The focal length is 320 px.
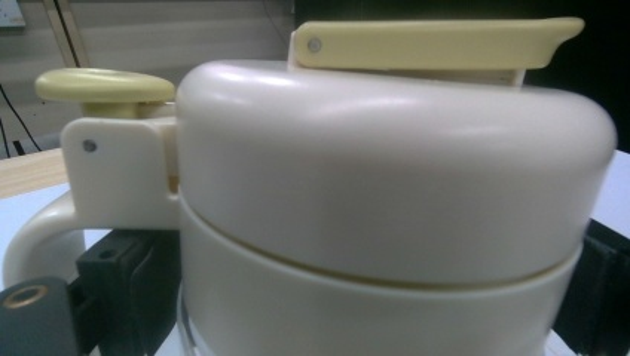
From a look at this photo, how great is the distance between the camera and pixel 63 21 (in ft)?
3.300

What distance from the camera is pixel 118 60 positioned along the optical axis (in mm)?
1150

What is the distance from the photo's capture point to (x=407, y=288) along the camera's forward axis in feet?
0.155

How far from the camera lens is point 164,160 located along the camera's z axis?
6.0cm

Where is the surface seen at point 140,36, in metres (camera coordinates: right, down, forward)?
(-0.627, -0.512, 1.156)

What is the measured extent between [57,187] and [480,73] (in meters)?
0.257

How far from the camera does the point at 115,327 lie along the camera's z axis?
62mm

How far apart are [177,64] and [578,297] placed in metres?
1.433

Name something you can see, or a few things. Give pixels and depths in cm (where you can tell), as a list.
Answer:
- pale yellow lever [437, 42]: 5.2 cm
- handle [36, 239]
- round yellow button [104, 83]
- cream lid [394, 169]: 4.2 cm

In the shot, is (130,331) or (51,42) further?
(51,42)

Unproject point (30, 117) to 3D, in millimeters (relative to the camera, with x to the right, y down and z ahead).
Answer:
(-947, -199, 1067)

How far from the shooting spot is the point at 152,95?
0.062 m

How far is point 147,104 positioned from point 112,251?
0.097 ft

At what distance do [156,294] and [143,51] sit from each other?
1.358 meters

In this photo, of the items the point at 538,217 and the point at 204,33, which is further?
the point at 204,33

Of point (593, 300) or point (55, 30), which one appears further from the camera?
point (55, 30)

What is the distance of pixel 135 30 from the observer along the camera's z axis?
1.140 m

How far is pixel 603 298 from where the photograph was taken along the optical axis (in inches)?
2.39
